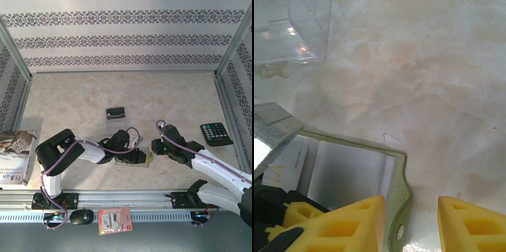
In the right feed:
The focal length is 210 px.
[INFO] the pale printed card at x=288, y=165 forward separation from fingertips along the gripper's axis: 3.5in
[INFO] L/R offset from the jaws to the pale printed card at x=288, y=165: Left by 4.5in
